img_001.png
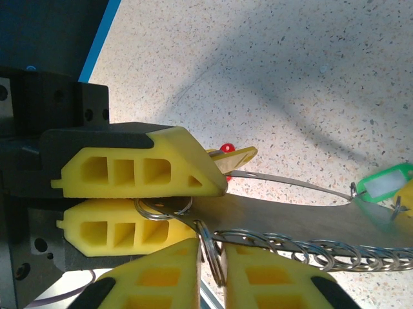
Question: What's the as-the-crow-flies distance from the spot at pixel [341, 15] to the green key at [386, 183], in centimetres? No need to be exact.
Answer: 17 centimeters

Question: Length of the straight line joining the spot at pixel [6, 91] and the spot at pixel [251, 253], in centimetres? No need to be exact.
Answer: 11 centimeters

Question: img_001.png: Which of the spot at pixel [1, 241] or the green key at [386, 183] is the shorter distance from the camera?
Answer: The spot at pixel [1, 241]

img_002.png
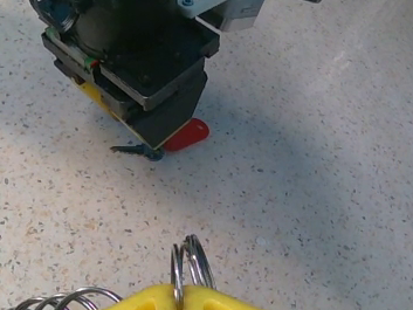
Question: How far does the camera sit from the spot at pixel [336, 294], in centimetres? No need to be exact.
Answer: 32 centimeters

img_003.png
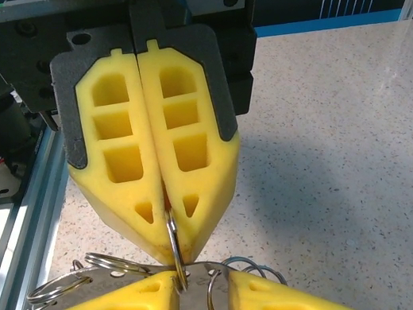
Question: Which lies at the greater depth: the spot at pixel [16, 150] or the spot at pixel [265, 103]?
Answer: The spot at pixel [265, 103]

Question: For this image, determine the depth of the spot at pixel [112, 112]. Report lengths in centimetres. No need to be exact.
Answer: 9 centimeters

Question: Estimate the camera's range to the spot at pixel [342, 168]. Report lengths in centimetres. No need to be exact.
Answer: 36 centimeters

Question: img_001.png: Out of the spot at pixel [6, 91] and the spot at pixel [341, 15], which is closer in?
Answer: The spot at pixel [6, 91]

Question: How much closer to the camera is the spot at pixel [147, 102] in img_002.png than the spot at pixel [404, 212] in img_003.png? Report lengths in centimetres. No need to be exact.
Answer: 8 centimeters

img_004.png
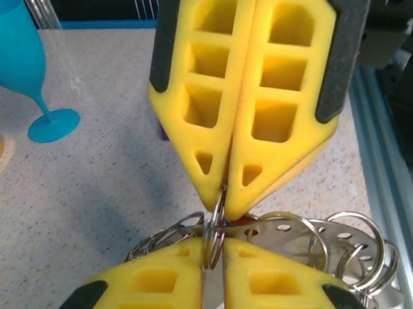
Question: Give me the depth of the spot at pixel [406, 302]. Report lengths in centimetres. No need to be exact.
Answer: 22 centimeters

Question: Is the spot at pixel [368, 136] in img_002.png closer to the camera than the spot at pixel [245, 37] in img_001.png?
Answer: No

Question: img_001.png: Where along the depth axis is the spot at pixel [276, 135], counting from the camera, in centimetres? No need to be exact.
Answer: 28 centimeters

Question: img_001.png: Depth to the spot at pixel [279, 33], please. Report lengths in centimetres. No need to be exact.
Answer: 29 centimeters

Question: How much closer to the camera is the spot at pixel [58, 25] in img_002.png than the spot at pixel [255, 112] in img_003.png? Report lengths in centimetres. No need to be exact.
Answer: 21 centimeters

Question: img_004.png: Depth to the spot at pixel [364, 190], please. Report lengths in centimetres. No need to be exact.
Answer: 29 centimeters

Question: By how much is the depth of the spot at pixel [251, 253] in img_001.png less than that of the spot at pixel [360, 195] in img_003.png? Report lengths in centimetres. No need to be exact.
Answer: 25 centimeters

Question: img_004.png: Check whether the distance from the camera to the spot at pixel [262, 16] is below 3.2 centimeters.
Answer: No

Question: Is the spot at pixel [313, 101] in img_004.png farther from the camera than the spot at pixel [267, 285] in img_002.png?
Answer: No

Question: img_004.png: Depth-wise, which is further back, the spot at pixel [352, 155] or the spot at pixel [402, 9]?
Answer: The spot at pixel [352, 155]

